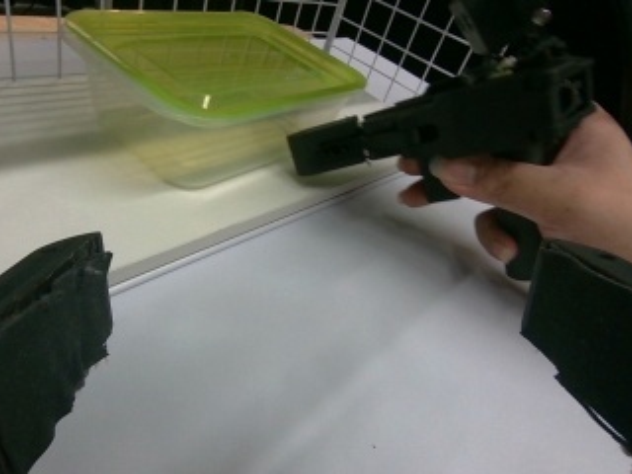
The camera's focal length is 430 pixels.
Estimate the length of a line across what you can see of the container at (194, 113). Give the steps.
Physical size ≈ 13.5 cm
Edge pixels: (94, 98), (341, 102)
Size in pixels = √((341 − 94)² + (102 − 98)²) = 247 px
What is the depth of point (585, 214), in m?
0.188
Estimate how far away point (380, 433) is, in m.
0.164
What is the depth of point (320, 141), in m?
0.233
